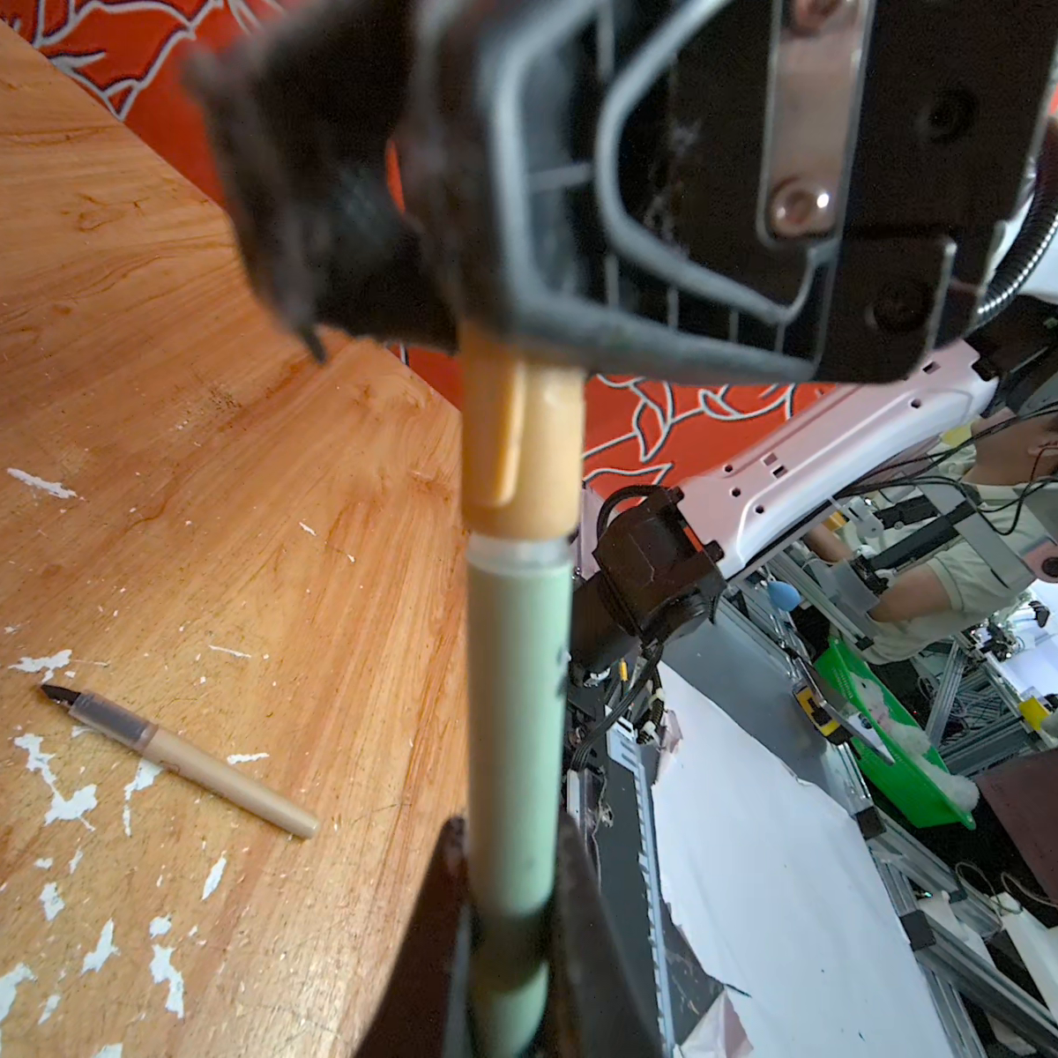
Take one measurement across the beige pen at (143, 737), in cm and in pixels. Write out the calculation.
Physical span ≈ 12.4 cm
Endpoints: (42, 685), (317, 827)
Apparent span = √((317 - 42)² + (827 - 685)²) = 309 px
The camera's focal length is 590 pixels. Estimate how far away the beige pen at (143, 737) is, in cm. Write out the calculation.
Distance from the camera = focal length × physical span / apparent span = 590 × 12.4 / 309 = 23.7 cm
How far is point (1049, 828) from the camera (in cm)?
104.0
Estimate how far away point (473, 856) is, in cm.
6.7
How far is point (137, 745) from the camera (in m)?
0.24
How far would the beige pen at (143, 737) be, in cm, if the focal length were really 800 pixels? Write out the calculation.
Distance from the camera = focal length × physical span / apparent span = 800 × 12.4 / 309 = 32.1 cm
